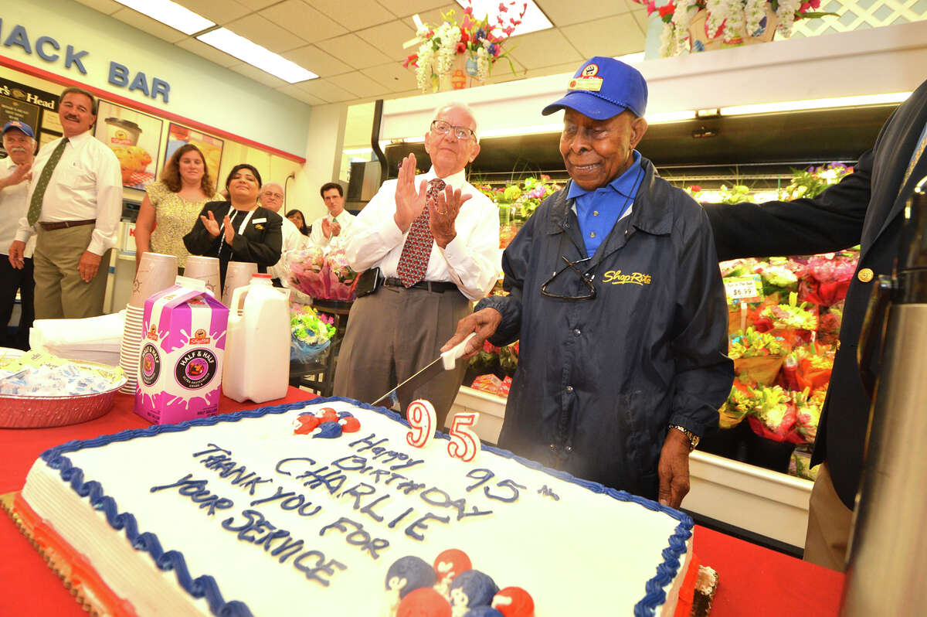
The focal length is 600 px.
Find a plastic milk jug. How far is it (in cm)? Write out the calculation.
Position in the image: (258, 342)
Edge pixels: (253, 400), (263, 274)
Size in pixels = sqrt((263 - 253)^2 + (400 - 274)^2) = 126 px
True size ≈ 26.3 cm
Depth = focal length * true size / size in pixels = 600 * 26.3 / 126 = 125.2 cm
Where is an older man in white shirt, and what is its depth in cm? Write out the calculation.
Position in the image: (420, 267)
Edge pixels: (375, 398), (464, 106)
Size in pixels = sqrt((464 - 375)^2 + (398 - 106)^2) = 305 px
True size ≈ 97.1 cm
Depth = focal length * true size / size in pixels = 600 * 97.1 / 305 = 191.0 cm
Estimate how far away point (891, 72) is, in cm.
154.6
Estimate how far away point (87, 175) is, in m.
2.98
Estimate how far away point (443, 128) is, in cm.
198.5
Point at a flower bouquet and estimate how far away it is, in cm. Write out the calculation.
Position in the image: (323, 274)
Edge pixels: (290, 260), (356, 286)
Size in pixels = sqrt((356 - 290)^2 + (286 - 260)^2) = 71 px
True size ≈ 26.9 cm
Depth = focal length * true size / size in pixels = 600 * 26.9 / 71 = 227.3 cm
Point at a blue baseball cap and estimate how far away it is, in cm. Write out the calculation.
Position in the image: (603, 90)
Edge pixels: (541, 112), (646, 83)
Size in pixels = sqrt((646 - 541)^2 + (112 - 83)^2) = 109 px
True size ≈ 22.3 cm
Depth = focal length * true size / size in pixels = 600 * 22.3 / 109 = 122.8 cm
